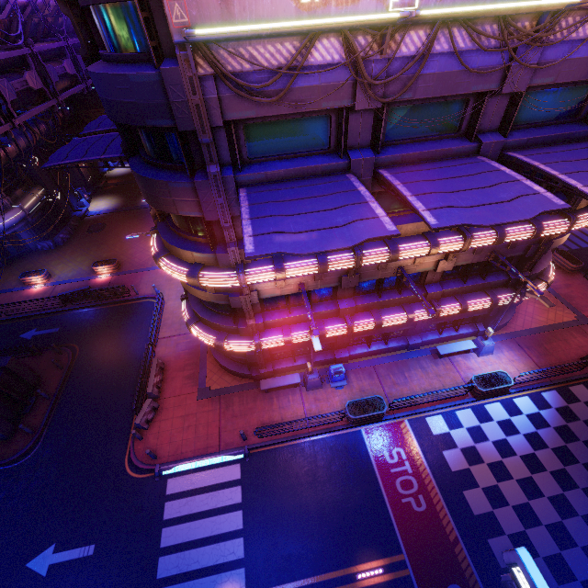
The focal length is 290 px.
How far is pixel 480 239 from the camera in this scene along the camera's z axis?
13.1 meters

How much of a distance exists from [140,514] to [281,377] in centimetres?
959

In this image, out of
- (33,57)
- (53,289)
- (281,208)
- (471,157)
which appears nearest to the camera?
(281,208)

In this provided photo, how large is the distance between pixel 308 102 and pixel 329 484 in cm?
1648

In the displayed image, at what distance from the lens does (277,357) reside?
62.4 ft

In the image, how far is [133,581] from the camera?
500 inches

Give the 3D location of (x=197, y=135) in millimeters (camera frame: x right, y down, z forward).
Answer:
(-2875, -4746, 8805)

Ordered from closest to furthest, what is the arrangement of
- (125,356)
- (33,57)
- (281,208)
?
(281,208), (33,57), (125,356)

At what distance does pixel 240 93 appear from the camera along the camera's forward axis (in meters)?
8.05

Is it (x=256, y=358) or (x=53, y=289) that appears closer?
(x=256, y=358)

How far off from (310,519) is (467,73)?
18.7 metres

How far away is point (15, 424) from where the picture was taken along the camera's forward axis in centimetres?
1772

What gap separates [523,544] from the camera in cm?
1281

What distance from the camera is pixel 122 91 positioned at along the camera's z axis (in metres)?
8.46

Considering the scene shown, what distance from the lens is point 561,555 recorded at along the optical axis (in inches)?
492

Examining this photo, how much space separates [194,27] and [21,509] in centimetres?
2199

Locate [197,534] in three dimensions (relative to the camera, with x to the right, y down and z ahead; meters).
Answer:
(-4.52, 11.20, 13.70)

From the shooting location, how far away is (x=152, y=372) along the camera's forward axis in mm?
18828

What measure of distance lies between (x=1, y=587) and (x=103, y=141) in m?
20.7

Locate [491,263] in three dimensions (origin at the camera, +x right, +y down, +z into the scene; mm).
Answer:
(10725, -1675, 16000)

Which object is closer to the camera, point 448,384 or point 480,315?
point 448,384

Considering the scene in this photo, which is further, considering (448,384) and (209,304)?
(448,384)

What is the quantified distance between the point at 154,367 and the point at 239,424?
6.86 metres
